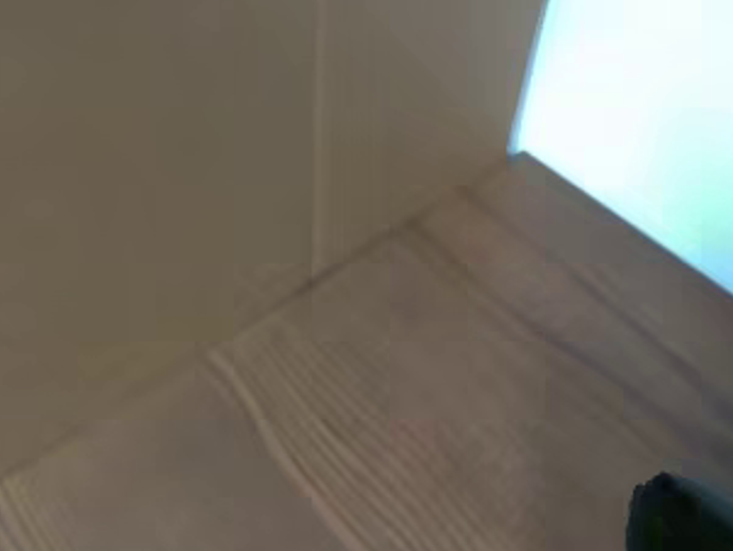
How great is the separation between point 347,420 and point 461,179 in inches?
10.07

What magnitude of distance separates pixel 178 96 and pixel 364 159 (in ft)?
0.653

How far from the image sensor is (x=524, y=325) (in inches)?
25.10

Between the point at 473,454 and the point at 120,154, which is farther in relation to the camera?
the point at 473,454

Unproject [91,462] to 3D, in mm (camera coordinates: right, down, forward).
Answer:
(-198, 135, 553)

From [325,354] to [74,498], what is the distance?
0.695ft

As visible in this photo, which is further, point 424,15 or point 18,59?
point 424,15

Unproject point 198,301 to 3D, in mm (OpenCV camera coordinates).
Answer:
(-123, 19, 565)

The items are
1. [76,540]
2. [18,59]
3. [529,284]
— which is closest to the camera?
[18,59]

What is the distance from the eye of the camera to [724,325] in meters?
0.641

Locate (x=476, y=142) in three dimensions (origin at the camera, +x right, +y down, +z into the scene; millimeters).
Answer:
(91, -115, 701)

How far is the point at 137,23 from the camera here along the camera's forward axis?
0.379 m

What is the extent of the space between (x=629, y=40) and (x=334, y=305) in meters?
0.295

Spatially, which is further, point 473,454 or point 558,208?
point 558,208

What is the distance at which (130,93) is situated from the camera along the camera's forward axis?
0.404m

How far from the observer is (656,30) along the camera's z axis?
58.5 centimetres

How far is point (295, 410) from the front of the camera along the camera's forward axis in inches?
23.06

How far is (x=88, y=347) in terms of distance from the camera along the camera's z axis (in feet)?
1.688

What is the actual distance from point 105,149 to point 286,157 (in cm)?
14.4

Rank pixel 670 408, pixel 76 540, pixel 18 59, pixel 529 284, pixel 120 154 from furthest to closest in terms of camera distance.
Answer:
pixel 529 284 > pixel 670 408 > pixel 76 540 > pixel 120 154 > pixel 18 59

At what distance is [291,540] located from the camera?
0.527m

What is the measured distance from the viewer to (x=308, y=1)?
452mm

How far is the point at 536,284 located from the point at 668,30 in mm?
209
